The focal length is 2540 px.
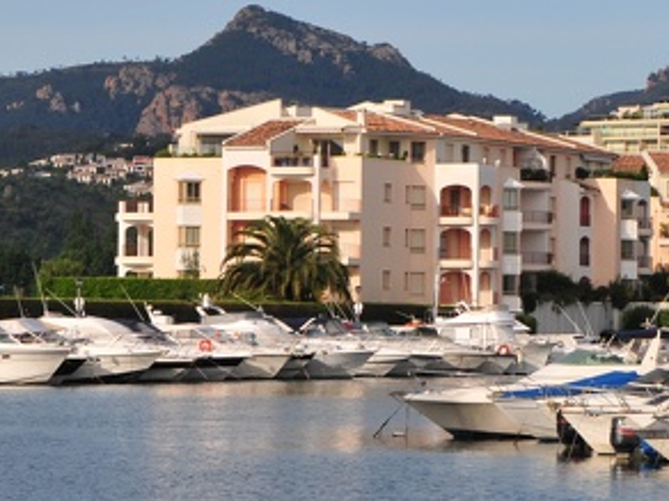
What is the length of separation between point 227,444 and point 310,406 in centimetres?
2031

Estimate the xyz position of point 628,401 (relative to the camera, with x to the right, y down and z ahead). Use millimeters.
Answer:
(5940, 3060, 50997)

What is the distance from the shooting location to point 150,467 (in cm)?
5197

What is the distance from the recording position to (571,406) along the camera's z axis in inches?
2037

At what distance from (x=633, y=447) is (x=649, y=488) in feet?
21.0

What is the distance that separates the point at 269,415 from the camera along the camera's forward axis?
73606mm

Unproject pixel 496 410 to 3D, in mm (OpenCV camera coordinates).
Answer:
(3655, 3640, 57438)

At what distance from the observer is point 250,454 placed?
56160 millimetres

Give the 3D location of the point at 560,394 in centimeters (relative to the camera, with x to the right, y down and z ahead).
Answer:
(499, 320, 5607)

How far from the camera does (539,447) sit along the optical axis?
55.8 meters

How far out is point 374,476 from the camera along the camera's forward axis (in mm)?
48809

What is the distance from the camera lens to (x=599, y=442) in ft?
168

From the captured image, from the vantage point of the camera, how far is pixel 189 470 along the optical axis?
168ft

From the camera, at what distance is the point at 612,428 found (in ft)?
165
